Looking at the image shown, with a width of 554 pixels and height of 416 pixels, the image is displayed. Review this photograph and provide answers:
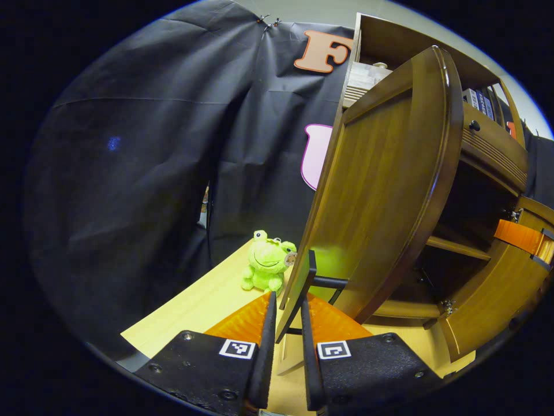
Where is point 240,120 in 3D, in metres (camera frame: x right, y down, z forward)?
(-0.133, -0.350, 0.580)

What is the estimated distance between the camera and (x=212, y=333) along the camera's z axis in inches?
2.89

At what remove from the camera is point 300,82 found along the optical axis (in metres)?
0.547

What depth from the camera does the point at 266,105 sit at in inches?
22.61

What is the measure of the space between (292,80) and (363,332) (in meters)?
0.795

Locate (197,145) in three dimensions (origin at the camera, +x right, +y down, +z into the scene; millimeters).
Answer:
(-271, -234, 549)

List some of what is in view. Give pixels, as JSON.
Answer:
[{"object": "green plush frog", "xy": [268, 261]}]

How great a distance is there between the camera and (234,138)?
1.950 feet

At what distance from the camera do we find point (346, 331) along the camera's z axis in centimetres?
7.6

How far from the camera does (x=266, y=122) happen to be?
59.1 cm

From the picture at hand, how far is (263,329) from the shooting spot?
0.272 ft

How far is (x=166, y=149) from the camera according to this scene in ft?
1.611

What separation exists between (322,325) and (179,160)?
0.630m
